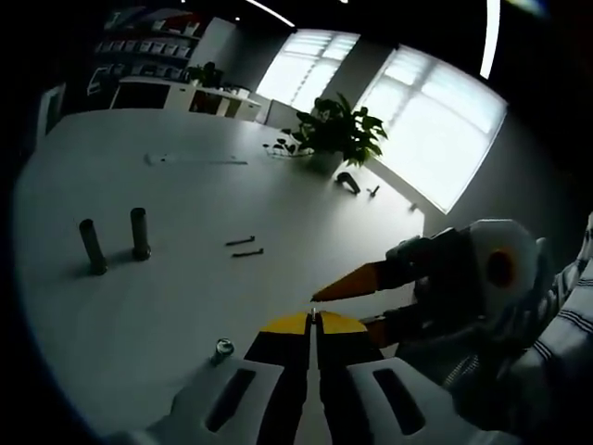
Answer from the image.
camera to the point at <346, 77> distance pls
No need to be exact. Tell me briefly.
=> Measured from the camera, the point at <346, 77> is 2.2 m away.
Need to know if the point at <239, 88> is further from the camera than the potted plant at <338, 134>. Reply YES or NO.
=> YES
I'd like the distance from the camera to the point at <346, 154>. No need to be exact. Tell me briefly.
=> The point at <346, 154> has a depth from the camera of 0.7 m.
